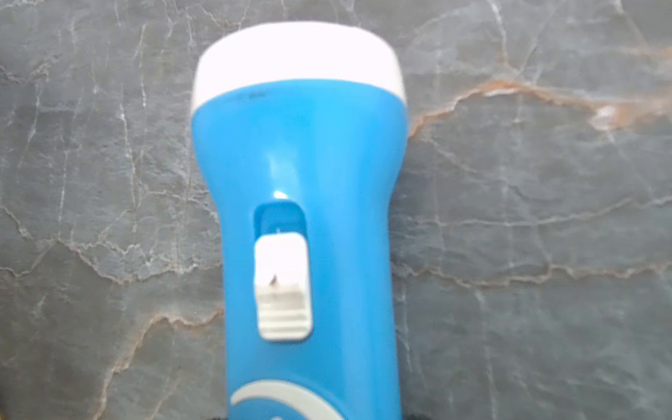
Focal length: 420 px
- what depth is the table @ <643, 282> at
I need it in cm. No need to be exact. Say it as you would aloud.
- Nine centimetres.
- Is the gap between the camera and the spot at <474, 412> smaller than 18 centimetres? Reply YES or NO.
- YES.
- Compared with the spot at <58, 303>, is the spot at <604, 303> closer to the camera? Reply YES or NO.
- YES.
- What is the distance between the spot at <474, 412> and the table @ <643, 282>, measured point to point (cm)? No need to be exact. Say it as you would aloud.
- Five centimetres.
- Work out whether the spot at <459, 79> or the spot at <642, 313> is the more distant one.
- The spot at <459, 79>.
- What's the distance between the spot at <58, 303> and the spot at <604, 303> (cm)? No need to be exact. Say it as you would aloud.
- Sixteen centimetres.
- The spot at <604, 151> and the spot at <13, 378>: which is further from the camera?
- The spot at <13, 378>.
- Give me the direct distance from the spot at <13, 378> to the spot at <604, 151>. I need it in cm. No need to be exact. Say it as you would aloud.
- Nineteen centimetres.
